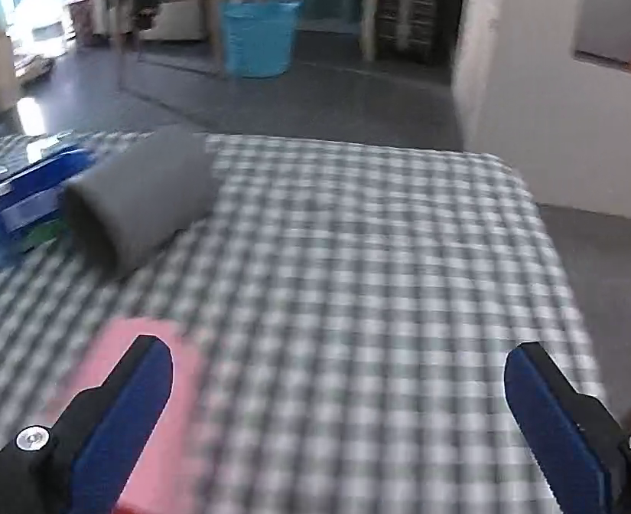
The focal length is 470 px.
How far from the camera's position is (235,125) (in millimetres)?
1619

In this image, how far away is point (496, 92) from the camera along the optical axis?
1.070 metres

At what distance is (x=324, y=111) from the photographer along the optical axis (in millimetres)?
1726

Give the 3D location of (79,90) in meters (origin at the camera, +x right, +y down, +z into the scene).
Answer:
(-1.113, -0.750, 1.909)

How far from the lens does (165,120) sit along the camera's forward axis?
1643 millimetres

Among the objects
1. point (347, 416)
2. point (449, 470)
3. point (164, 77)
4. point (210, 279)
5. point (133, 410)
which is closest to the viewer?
point (133, 410)

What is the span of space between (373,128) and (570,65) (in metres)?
0.782

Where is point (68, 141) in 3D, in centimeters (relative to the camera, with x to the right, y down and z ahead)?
(-18.3, -8.1, 30.7)

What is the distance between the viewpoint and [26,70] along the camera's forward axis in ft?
6.526

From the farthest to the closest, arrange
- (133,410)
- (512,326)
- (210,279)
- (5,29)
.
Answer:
1. (5,29)
2. (210,279)
3. (512,326)
4. (133,410)

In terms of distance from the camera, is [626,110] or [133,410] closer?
[133,410]

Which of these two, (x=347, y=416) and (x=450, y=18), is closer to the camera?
(x=347, y=416)

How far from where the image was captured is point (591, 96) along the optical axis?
3.310 feet

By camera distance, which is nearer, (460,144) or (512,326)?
(512,326)

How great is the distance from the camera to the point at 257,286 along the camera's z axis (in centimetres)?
29.6

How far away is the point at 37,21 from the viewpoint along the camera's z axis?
7.295 feet

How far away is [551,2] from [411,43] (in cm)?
128.9

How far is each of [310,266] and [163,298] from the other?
0.098 m

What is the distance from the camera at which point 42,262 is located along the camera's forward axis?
0.305 meters

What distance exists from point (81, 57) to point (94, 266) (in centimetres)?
259.7

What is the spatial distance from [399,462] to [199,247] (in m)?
0.196

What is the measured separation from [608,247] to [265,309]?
1204 mm

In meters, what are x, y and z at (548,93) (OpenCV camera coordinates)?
(0.588, -0.405, 1.034)
